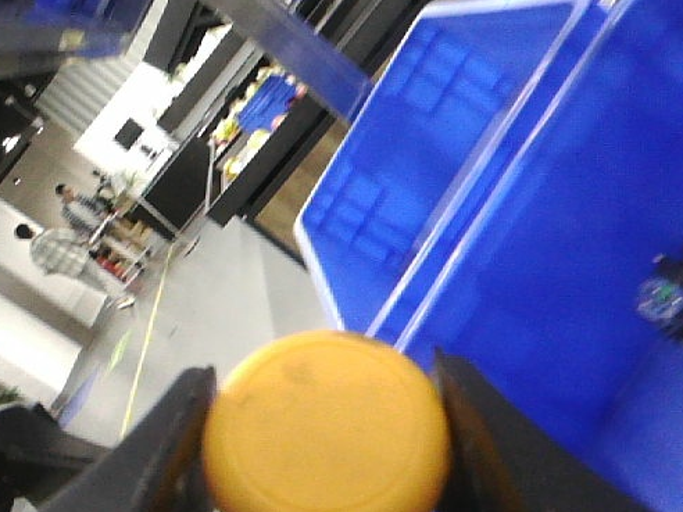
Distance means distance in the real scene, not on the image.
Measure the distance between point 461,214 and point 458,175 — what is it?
16.44 inches

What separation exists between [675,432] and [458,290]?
0.517ft

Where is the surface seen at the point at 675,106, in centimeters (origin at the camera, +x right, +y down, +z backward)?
(21.1, -9.5, -44.2)

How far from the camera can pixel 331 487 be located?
0.309 feet

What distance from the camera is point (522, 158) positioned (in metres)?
0.44

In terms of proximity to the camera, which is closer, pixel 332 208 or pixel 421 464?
pixel 421 464

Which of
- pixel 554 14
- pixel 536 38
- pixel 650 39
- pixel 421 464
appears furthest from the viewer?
pixel 536 38

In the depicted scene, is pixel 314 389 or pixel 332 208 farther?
pixel 332 208

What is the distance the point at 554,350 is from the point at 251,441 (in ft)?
1.36

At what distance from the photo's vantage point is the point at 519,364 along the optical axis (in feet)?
1.57

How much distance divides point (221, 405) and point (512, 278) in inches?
14.99

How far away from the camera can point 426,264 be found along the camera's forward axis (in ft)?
1.67

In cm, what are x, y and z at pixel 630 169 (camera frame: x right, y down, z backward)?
(18.6, -5.6, -45.1)

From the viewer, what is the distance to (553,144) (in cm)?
43.7

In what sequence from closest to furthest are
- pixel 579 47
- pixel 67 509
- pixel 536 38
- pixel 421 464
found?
pixel 67 509 < pixel 421 464 < pixel 579 47 < pixel 536 38

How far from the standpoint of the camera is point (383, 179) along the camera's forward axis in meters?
0.92

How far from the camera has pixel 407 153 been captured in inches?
35.77

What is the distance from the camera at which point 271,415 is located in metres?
0.10

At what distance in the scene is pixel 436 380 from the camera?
111 mm

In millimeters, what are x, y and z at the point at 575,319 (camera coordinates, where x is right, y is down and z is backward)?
(158, 43, -477)

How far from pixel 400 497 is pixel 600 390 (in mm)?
442

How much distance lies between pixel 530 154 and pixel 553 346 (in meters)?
0.14

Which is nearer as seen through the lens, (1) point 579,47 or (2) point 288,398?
(2) point 288,398
